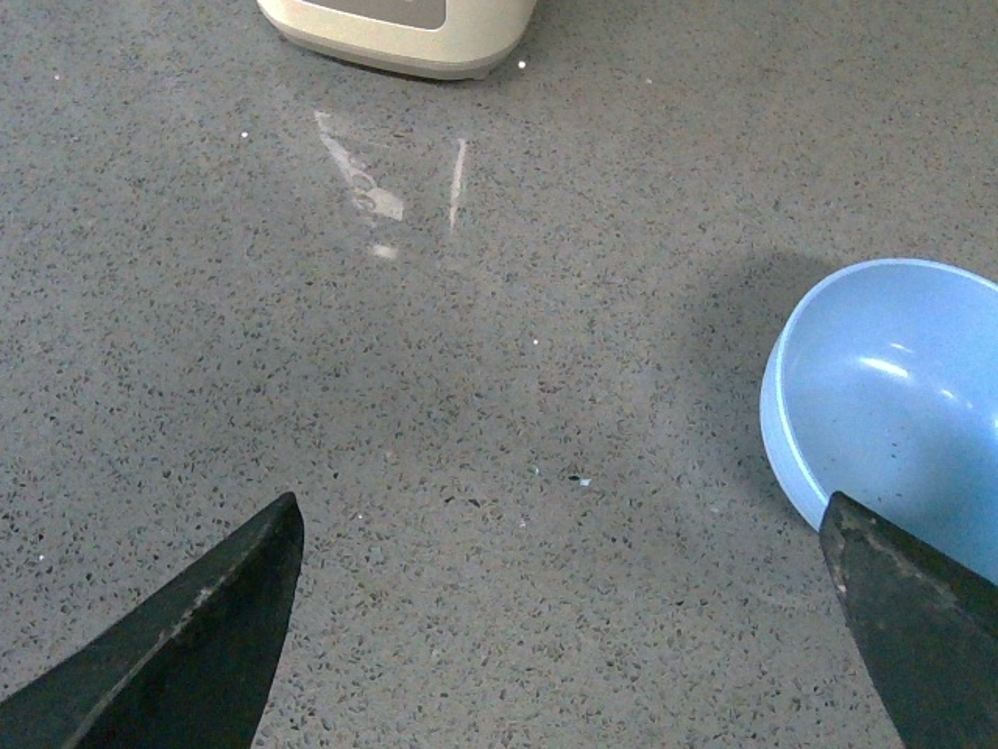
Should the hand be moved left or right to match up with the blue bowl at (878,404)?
right
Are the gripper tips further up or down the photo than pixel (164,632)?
up
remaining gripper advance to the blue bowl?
0.163 m
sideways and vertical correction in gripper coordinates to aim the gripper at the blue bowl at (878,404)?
right by 0.166 m / down by 0.081 m
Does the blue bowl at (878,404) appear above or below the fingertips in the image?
above
